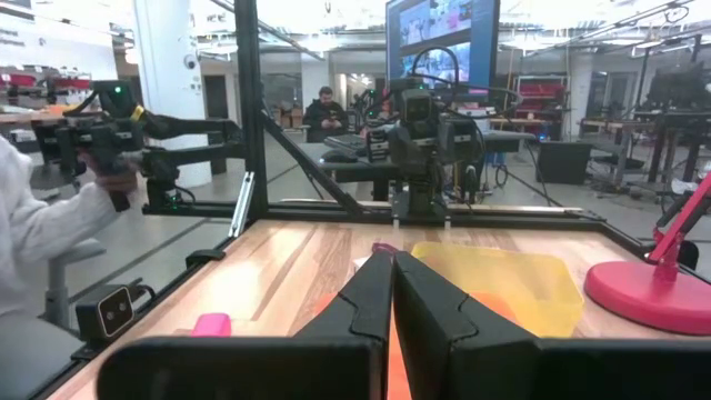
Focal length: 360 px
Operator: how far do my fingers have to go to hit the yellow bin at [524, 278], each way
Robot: 8.3in right, 8.2in down and 12.4in forward, gripper frame.
